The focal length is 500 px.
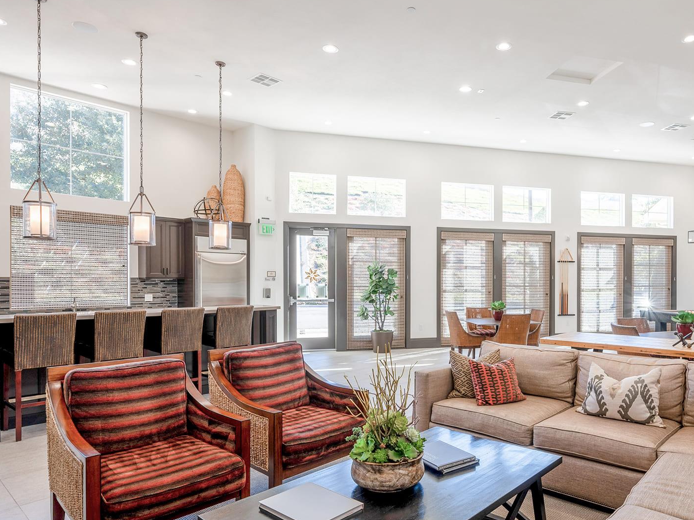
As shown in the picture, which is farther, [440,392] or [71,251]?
[71,251]

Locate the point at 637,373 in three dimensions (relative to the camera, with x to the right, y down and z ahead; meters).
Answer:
(1.91, 0.75, 3.02)

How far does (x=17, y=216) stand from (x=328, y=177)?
4247 millimetres

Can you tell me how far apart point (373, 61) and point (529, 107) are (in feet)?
8.44

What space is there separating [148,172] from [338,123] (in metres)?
2.87

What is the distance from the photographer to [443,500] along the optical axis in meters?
1.95

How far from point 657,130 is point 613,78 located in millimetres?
2639

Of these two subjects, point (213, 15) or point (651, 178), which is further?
point (651, 178)

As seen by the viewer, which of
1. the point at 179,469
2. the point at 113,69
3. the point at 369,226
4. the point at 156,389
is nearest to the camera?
the point at 179,469

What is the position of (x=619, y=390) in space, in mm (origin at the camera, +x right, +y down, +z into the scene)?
(1738, 827, 2930)

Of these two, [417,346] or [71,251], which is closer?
[71,251]

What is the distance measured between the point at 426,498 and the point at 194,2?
455 centimetres

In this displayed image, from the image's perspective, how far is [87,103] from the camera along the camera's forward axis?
760cm

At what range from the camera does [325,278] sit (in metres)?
8.74

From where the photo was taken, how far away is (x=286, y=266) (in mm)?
8562

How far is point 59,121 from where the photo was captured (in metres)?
7.48

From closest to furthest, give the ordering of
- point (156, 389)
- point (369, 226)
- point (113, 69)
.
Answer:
point (156, 389)
point (113, 69)
point (369, 226)

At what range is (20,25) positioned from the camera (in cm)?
550

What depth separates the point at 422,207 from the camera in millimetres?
8979

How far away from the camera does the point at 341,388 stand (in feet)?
11.4

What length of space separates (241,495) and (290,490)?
760mm

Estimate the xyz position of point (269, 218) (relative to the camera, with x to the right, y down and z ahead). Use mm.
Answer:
(-1151, -643, 8381)

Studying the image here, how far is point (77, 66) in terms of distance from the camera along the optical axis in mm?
6477
